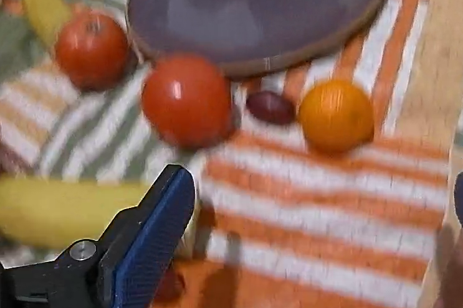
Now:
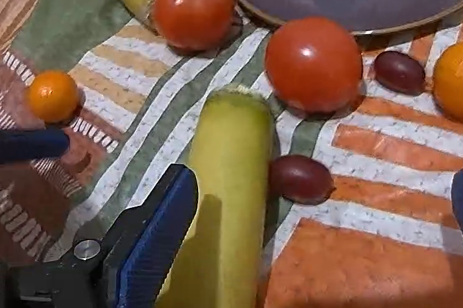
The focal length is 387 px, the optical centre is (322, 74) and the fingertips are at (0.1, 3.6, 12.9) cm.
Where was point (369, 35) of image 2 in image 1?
[243, 71]
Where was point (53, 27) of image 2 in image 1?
out of view
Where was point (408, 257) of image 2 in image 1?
[264, 287]
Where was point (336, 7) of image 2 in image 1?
[219, 44]
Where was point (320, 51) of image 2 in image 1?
[188, 91]
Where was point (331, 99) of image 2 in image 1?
[201, 135]
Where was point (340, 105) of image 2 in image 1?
[210, 140]
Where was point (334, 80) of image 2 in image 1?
[201, 117]
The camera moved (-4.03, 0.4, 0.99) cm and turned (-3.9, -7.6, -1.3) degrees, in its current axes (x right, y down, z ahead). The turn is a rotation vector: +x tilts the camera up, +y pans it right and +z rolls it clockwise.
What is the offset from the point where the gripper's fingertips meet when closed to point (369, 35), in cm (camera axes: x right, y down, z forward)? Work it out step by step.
Same point in image 1: (243, 71)
Lens distortion: small
Without the rotation = (243, 71) rotated by (3.9, 7.6, 1.3) degrees = (296, 44)
Parallax in x = 296 − 369 = -73 px
Pixels from centre = 296 − 322 = -26 px
Depth = (focal length × move right − pixels from centre × move ahead) ÷ parallax = (387 × (-4.03) − (-26) × 0.99) ÷ (-73) = (-1559.61 − (-25.74)) ÷ (-73) = -1533.87 ÷ (-73) = 21.0 cm
Right of the camera = (x − centre x) × depth ÷ focal length = (369 − 322) × 21.0 ÷ 387 = 2.6 cm
Down from the camera = (y − centre y) × depth ÷ focal length = (35 − 74) × 21.0 ÷ 387 = -2.1 cm
From the fingertips = (right, down, depth) − fingertips = (2.6, -2.1, 21.0) − (0.1, 3.6, 12.9) = (2.5, -5.7, 8.1) cm
Would closing now pinch that exact spot? no
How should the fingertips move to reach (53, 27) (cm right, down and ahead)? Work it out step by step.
Same point in image 1: out of view, so can't triangulate
Estimated depth ≈ 24.1 cm
Right of the camera ≈ -20.5 cm
Down from the camera ≈ -3.6 cm
From the fingertips = (right, down, depth) − fingertips = (-20.5, -3.6, 24.1) − (0.1, 3.6, 12.9) = (-20.6, -7.2, 11.2) cm
Would closing now pinch that exact spot? no
